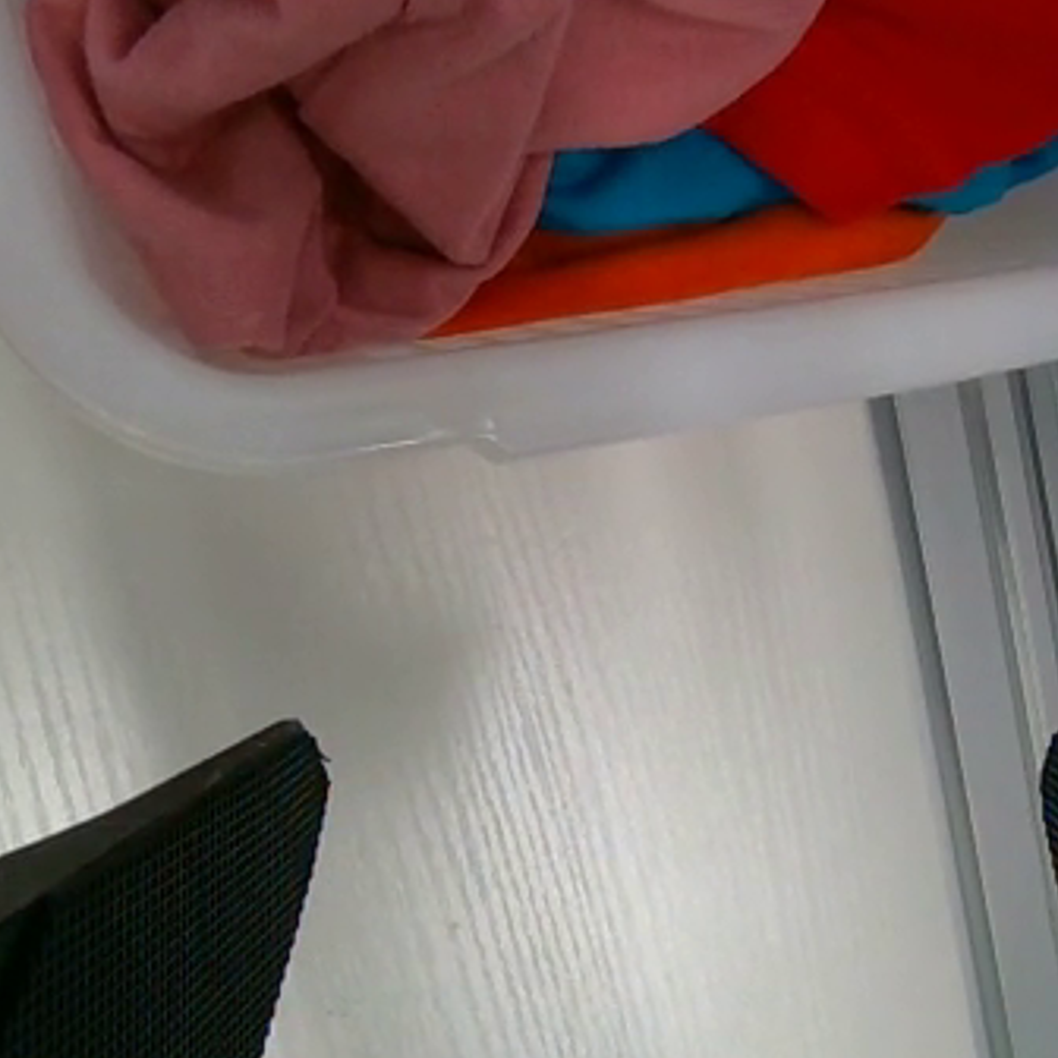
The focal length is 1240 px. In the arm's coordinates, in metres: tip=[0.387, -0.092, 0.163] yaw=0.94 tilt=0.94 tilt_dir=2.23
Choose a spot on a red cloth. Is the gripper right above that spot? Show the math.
Red cloth: pixel (968, 39)
Spot straight below the gripper: (462, 689)
Offset right in the image ≈ 0.072 m
Offset up in the image ≈ 0.122 m
Image right, in the arm's axes = (cos(yaw), sin(yaw)) = (cos(0.94), sin(0.94)) = (0.590, 0.808)
Image up, in the arm's axes = (-sin(yaw), cos(yaw)) = (-0.808, 0.590)
Move = offset right × image right + offset up × image up = 0.072 × (0.590, 0.808) + 0.122 × (-0.808, 0.590) = (-0.056, 0.130) m
Goal = tip + move = (0.387, -0.092) + (-0.056, 0.130) = (0.331, 0.038) m
Distance to move = √((-0.056)² + 0.130²) = 0.142 m
Lined up (within 0.02 m)? 0.142 ≥ 0.02, so no
